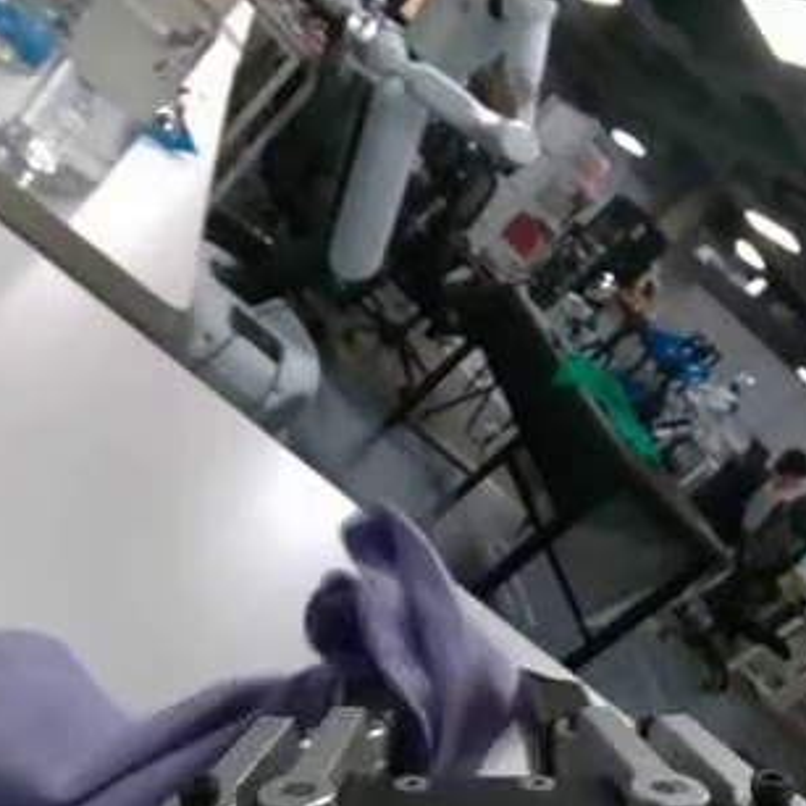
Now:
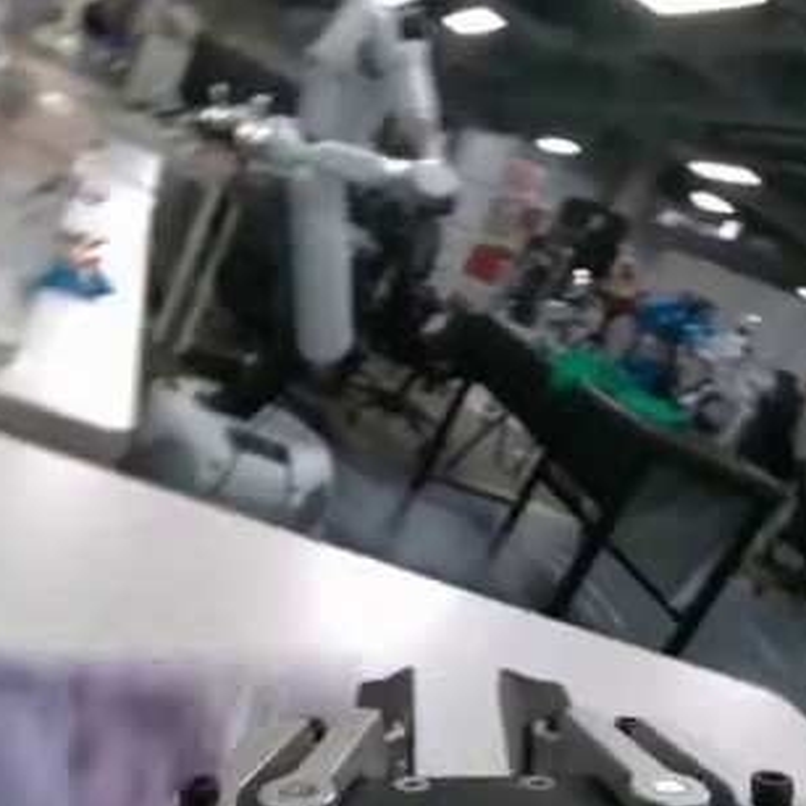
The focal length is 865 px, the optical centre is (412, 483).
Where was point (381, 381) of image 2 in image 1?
[388, 311]
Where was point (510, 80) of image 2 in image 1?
[607, 58]
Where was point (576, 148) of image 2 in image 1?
[642, 150]
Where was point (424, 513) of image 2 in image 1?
[386, 453]
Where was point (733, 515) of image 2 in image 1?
[672, 562]
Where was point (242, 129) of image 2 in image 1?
[353, 21]
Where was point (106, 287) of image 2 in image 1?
[187, 143]
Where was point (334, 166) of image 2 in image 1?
[424, 91]
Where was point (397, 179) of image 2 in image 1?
[483, 130]
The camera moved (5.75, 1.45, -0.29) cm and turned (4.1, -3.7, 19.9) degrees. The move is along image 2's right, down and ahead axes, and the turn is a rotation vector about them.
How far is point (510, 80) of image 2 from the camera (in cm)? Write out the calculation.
Same point in image 1: (607, 58)
Lens distortion: small
With the camera's turn undone = (607, 58) rotated by (-4.1, 3.7, -19.9) degrees = (514, 78)
Parallax in x = 514 − 510 = 4 px, too small to triangulate
Depth ≈ 553.4 cm
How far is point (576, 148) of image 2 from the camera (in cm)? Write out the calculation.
Same point in image 1: (642, 150)
Lens distortion: small
With the camera's turn undone = (642, 150) rotated by (-4.1, 3.7, -19.9) degrees = (579, 147)
Parallax in x = 579 − 576 = 3 px, too small to triangulate
Depth ≈ 560.6 cm
